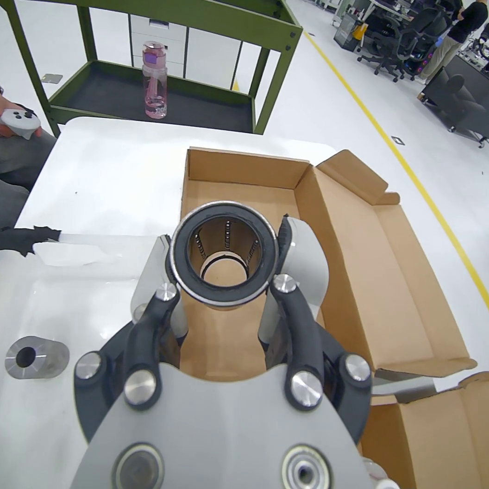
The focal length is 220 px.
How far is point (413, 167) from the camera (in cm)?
176.2
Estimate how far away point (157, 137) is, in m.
0.443
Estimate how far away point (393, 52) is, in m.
2.605
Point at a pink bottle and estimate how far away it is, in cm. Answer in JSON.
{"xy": [155, 58], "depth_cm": 61.8}
